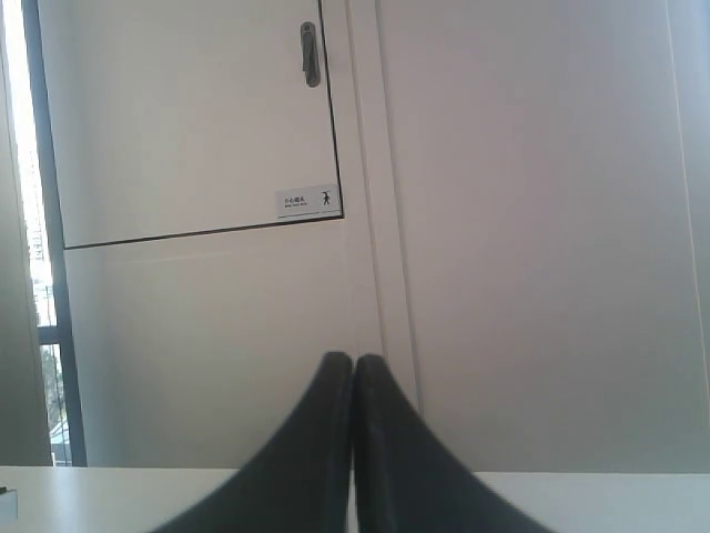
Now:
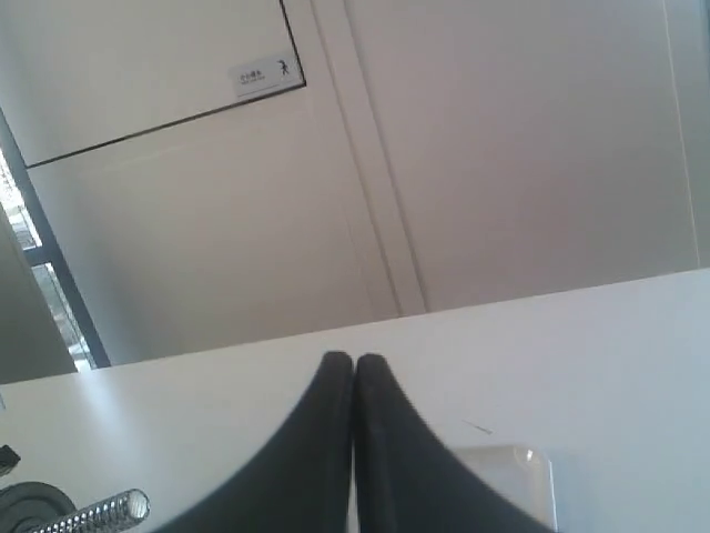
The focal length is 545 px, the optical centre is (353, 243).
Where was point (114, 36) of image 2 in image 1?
[179, 147]
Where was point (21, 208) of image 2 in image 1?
[48, 286]
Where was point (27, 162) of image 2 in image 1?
[66, 244]
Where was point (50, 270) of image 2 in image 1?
[56, 351]
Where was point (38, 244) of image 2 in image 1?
[52, 324]
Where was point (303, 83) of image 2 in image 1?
[341, 215]
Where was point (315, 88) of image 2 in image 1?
[351, 221]
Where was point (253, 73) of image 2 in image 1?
[297, 199]
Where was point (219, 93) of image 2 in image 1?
[261, 211]
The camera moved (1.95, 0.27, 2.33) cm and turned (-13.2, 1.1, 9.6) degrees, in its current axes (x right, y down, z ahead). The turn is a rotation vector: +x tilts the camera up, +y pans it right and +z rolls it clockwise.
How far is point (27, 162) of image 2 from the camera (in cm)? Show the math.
Same point in image 1: (66, 244)
Lens distortion: small
Without the rotation = (66, 244) rotated by (13.2, -1.1, -9.6) degrees = (41, 167)
Disparity in x = 41 − 27 = 14 px
Pixels from centre = 41 − 353 = -312 px
Depth = (focal length × move right − pixels from centre × move ahead) / disparity = (545 × 1.95 − (-312) × 2.33) / 14 = (1062.75 − (-726.96)) / 14 = 1789.71 / 14 = 127.8 cm
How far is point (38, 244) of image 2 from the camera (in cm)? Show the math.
Same point in image 1: (52, 324)
Lens distortion: small
Without the rotation = (52, 324) rotated by (13.2, -1.1, -9.6) degrees = (51, 248)
Disparity in x = 51 − 38 = 13 px
Pixels from centre = 51 − 353 = -302 px
Depth = (focal length × move right − pixels from centre × move ahead) / disparity = (545 × 1.95 − (-302) × 2.33) / 13 = (1062.75 − (-703.66)) / 13 = 1766.41 / 13 = 135.9 cm
